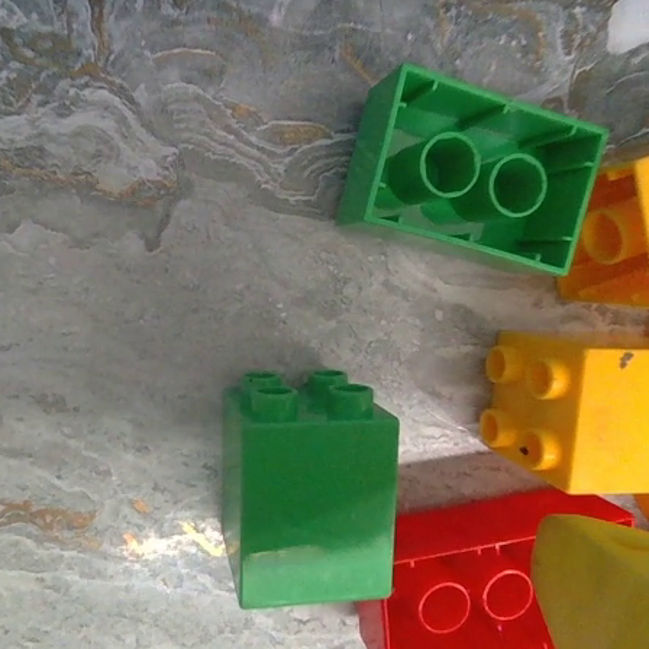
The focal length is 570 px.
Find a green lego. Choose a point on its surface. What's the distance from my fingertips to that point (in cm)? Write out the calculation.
Where the fingertips would meet: at (249, 550), depth ≈ 9.3 cm
Green lego: at (310, 462), depth ≈ 10.9 cm
Forward = object depth - fingertip depth = 10.9 - 9.3 = 1.6 cm
Right of the fingertips ≈ 1.2 cm
Down from the fingertips ≈ -1.1 cm
Distance = sqrt(forward^2 + right^2 + down^2) = sqrt(1.6^2 + 1.2^2 + (-1.1)^2) = 2.3 cm
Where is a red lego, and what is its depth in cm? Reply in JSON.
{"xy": [461, 610], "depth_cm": 13.1}
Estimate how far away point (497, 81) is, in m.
0.137
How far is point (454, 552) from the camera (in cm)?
12.7
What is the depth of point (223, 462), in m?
0.138
